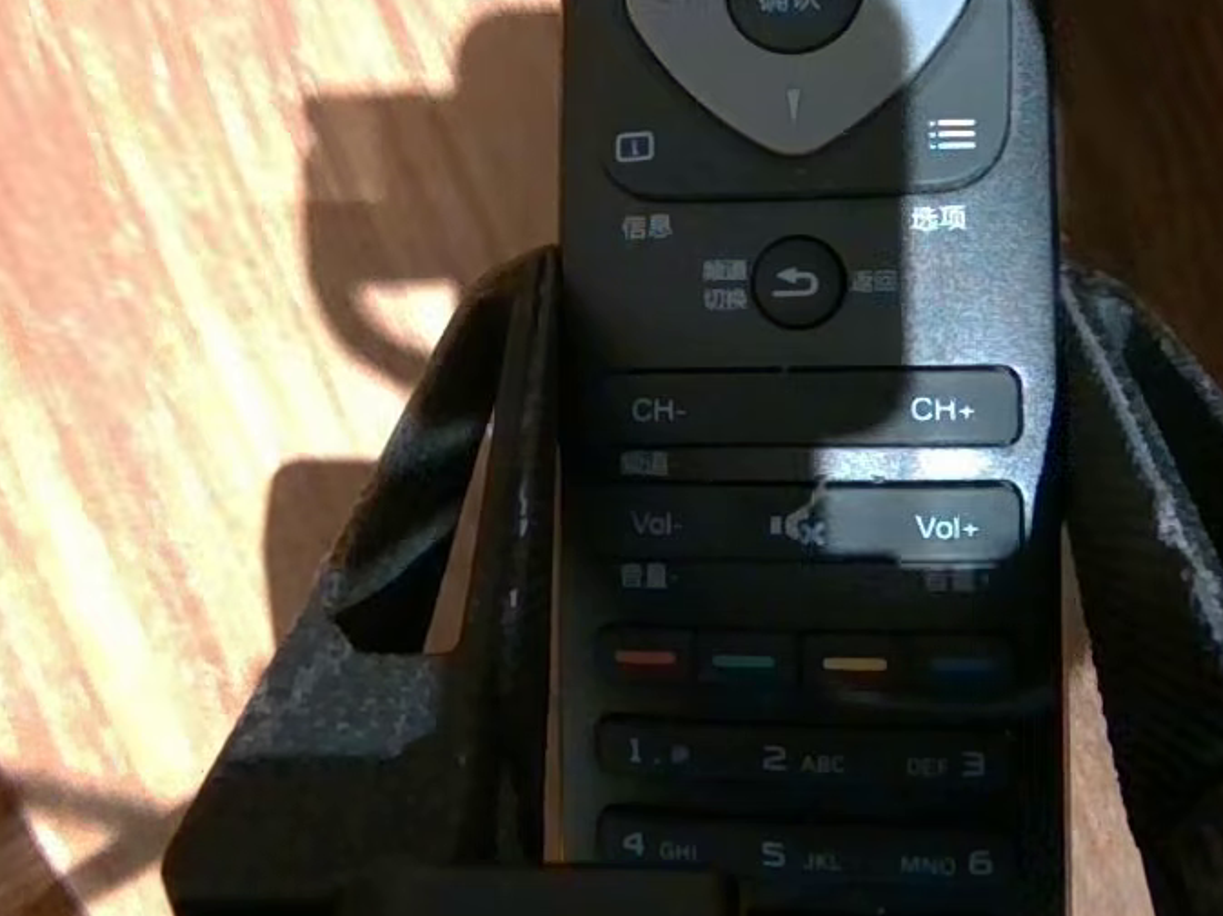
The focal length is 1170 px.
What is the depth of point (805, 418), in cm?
9.1
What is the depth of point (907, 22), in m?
0.092
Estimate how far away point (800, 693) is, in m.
0.090
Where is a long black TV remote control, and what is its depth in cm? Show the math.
Position in the image: (809, 124)
Edge pixels: (566, 321), (1056, 321)
Apparent size = 1056 - 566 = 490 px
Real size ≈ 3.9 cm
Depth = focal length * real size / apparent size = 1170 * 3.9 / 490 = 9.3 cm
